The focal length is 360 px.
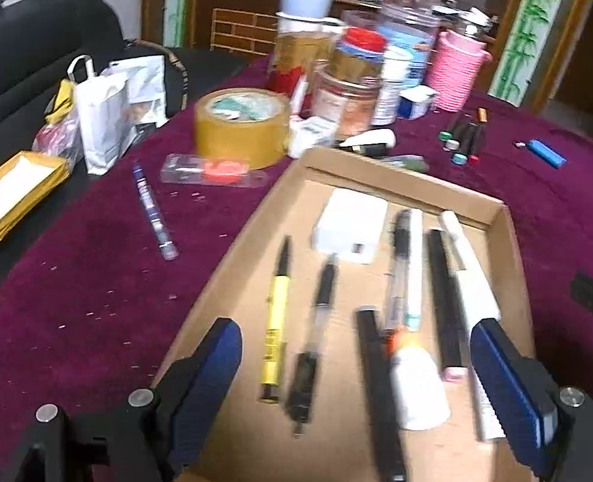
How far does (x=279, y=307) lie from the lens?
0.242 m

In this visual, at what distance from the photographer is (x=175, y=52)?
1216 mm

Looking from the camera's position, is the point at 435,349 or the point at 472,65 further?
the point at 472,65

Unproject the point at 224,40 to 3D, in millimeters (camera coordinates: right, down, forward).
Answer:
(-319, -792, 1281)

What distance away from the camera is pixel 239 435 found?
0.183 meters

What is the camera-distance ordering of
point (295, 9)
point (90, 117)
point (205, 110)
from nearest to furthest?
point (205, 110), point (295, 9), point (90, 117)

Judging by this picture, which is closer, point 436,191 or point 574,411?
point 574,411

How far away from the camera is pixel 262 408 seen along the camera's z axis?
19.7cm

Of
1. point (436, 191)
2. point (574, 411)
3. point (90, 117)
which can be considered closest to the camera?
point (574, 411)

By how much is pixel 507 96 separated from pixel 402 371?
1515mm

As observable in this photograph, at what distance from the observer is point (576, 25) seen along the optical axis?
0.852m

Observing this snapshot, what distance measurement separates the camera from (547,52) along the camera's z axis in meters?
1.030

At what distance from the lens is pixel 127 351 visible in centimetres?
21.3

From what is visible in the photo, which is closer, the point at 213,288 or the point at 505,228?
the point at 213,288

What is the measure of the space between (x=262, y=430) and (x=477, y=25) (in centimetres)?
62.2

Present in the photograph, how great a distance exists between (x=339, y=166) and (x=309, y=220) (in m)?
0.068

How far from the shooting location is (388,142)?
1.326 ft

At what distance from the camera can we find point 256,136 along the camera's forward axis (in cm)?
34.7

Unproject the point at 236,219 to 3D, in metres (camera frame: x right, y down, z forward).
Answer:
(-0.053, -0.018, 0.313)

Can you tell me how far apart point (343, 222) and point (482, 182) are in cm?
24.6

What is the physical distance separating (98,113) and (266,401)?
78.7 centimetres

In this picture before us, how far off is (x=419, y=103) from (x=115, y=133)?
2.347 ft

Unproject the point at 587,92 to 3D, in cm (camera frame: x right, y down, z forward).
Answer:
(384.3, -201.7, 338.2)
